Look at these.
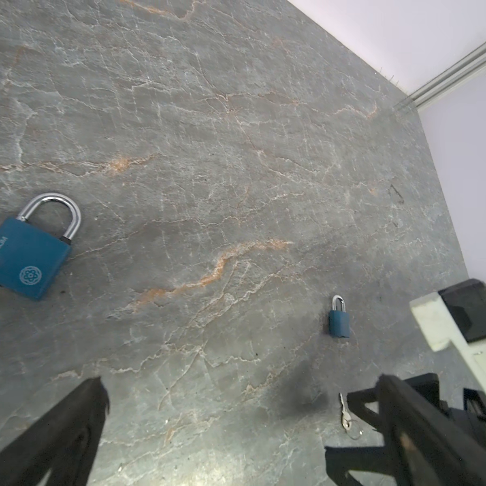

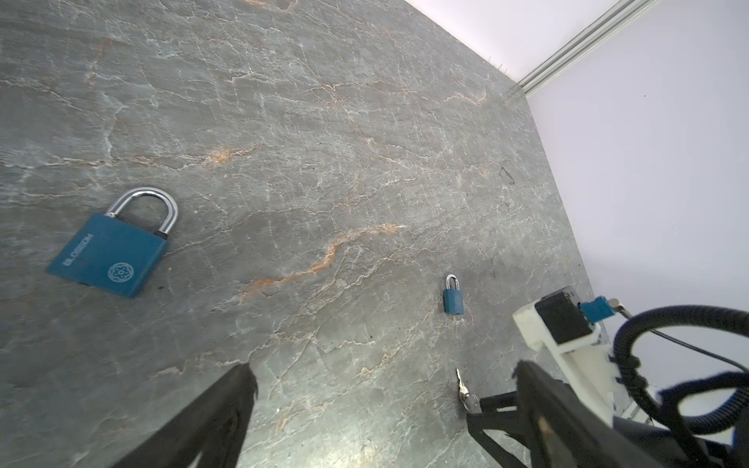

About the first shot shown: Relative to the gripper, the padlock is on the left.
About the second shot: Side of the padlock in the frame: left.
